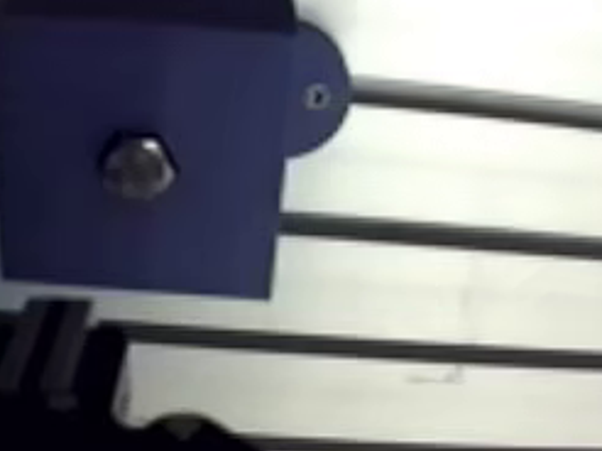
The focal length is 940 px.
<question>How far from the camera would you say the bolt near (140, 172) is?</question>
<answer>About 23.2 cm from the camera.</answer>
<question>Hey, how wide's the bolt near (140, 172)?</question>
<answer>Best guess: 1.8 cm.</answer>
